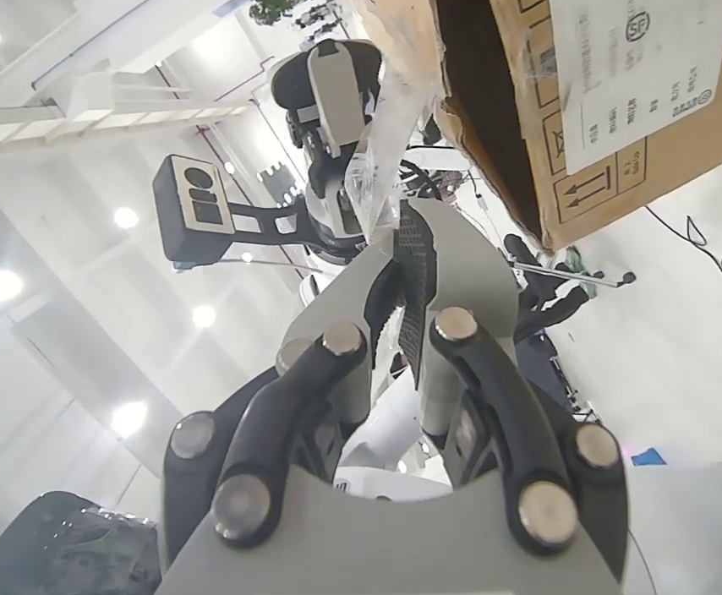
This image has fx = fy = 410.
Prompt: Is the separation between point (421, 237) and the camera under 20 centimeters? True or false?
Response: True.

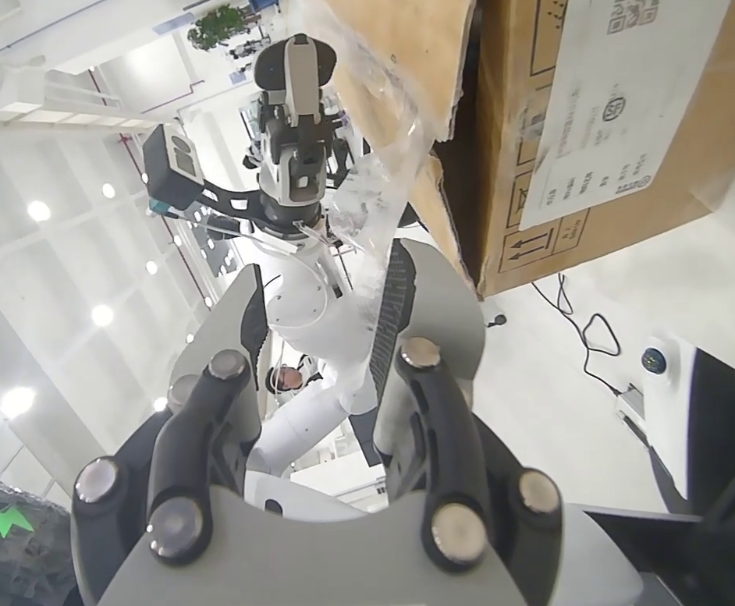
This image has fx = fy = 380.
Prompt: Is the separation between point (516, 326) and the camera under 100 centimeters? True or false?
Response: False.

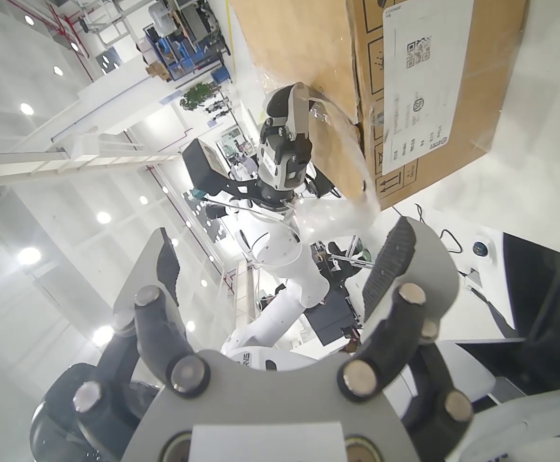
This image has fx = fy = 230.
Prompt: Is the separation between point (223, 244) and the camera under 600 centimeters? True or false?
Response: False.

